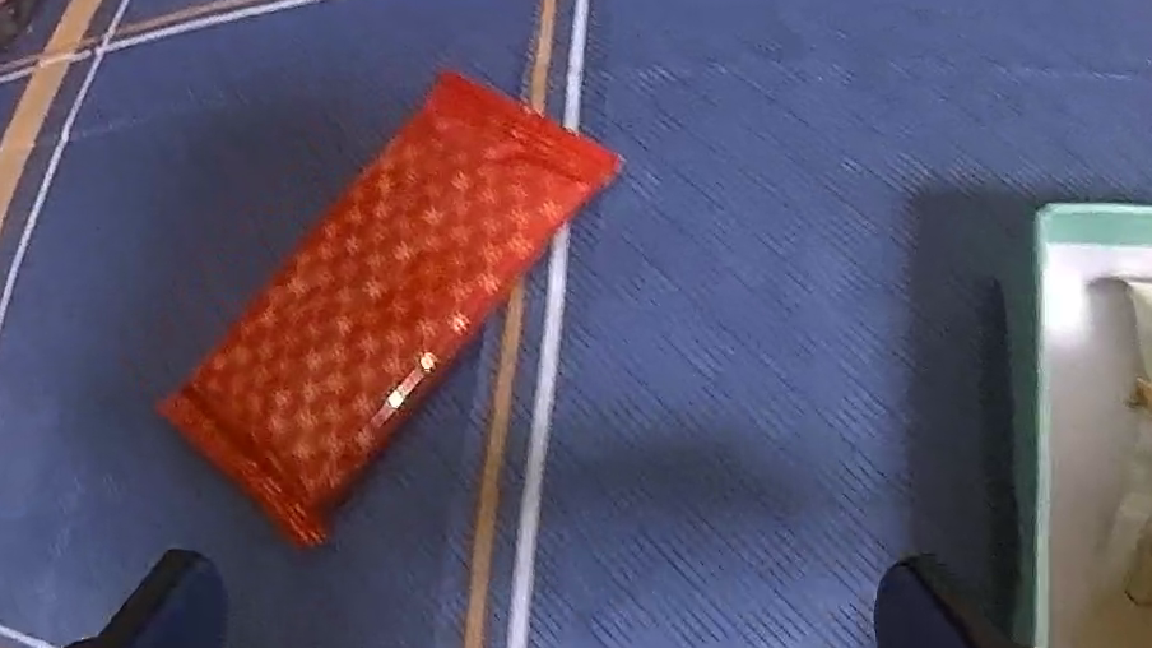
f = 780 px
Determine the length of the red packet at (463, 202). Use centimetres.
Roughly 11.9 cm
